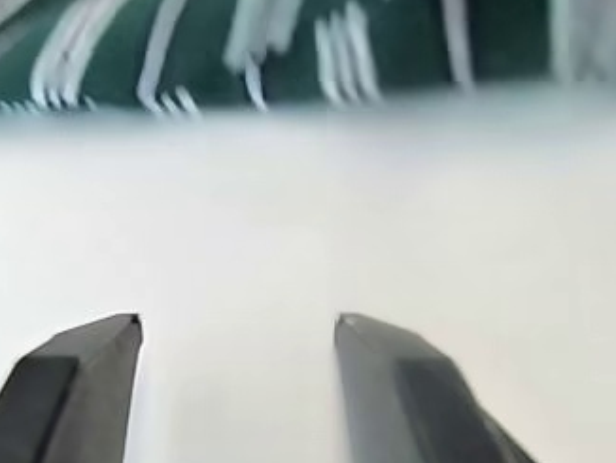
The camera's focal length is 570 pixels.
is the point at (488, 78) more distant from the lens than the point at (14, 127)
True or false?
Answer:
False
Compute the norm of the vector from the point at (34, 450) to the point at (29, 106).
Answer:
Approx. 124 mm
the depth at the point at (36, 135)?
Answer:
Approx. 153 mm
